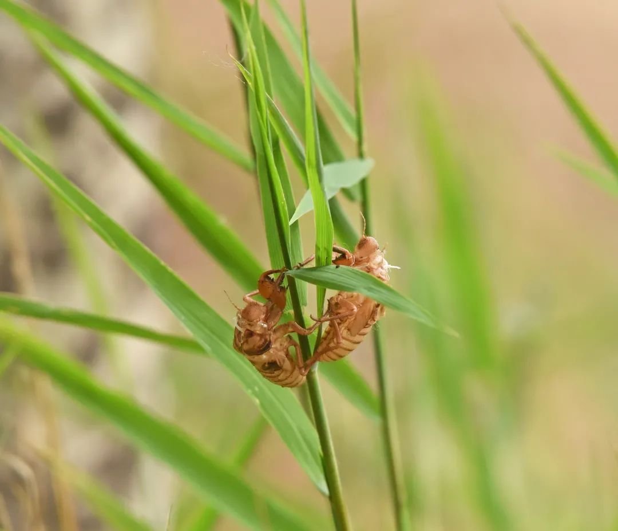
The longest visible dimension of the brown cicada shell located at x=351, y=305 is 28 mm.
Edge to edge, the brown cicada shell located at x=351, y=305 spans 12 mm.
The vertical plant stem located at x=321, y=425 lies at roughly 194 mm from the camera.
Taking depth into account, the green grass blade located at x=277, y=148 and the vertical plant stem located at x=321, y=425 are 55 mm apart.
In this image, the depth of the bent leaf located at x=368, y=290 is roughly 193 mm.
